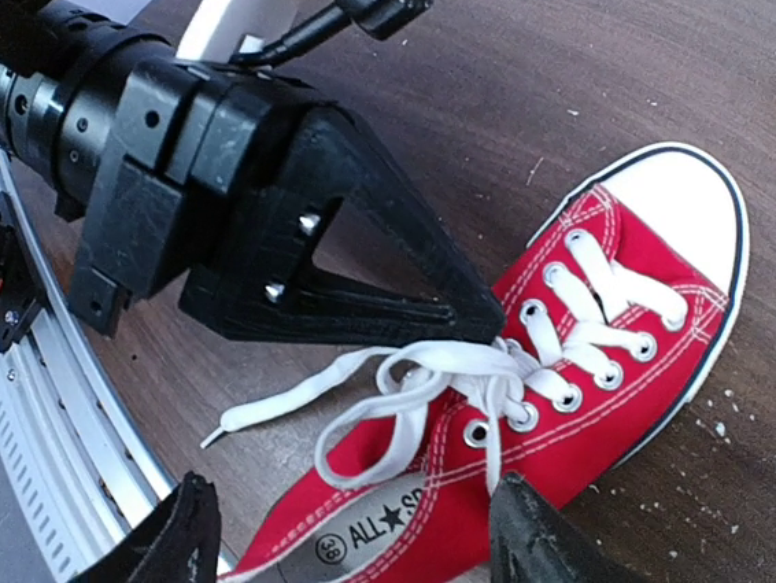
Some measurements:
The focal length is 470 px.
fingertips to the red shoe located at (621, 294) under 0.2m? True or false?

true

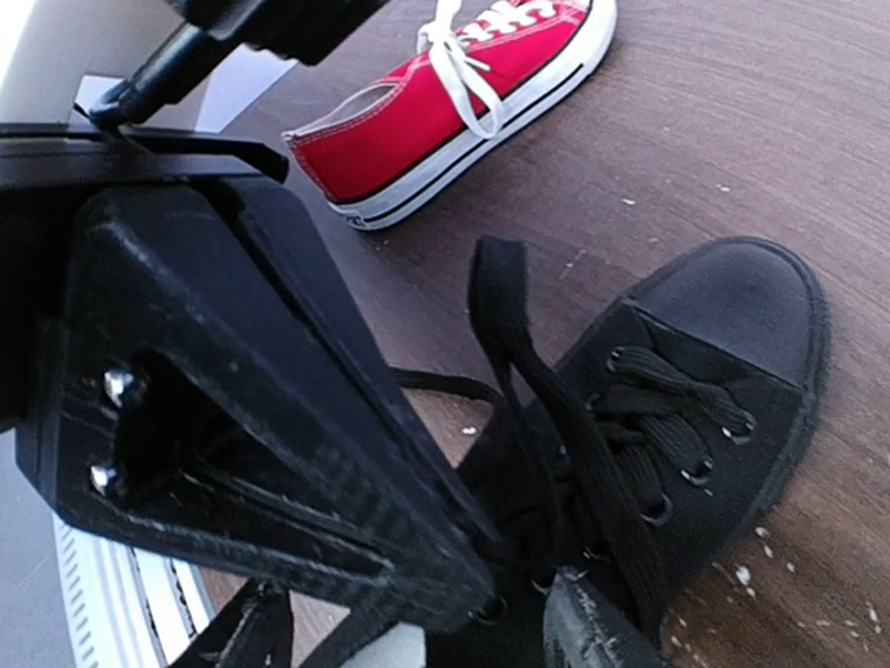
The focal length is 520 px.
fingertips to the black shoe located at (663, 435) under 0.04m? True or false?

false

